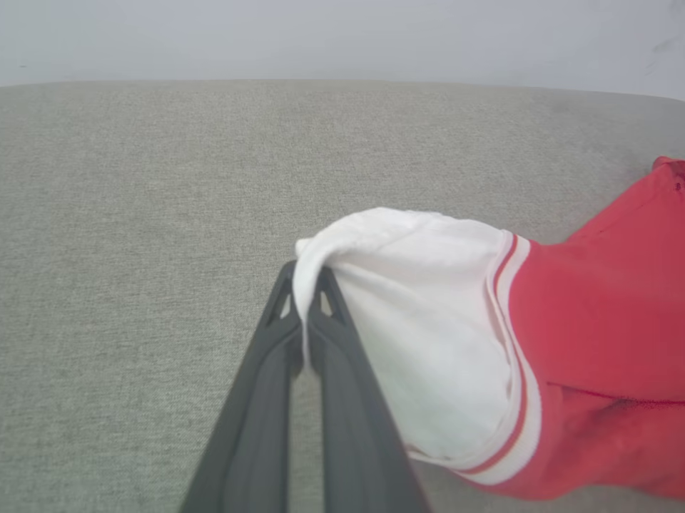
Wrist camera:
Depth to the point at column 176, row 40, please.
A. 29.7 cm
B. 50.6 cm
B
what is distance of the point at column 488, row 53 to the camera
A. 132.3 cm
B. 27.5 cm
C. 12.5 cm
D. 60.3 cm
D
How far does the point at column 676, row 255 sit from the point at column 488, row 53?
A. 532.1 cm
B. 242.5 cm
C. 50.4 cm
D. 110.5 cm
C
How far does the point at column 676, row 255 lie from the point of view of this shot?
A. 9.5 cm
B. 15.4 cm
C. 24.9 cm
C
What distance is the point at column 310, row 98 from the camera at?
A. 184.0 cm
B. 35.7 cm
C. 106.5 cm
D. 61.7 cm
B
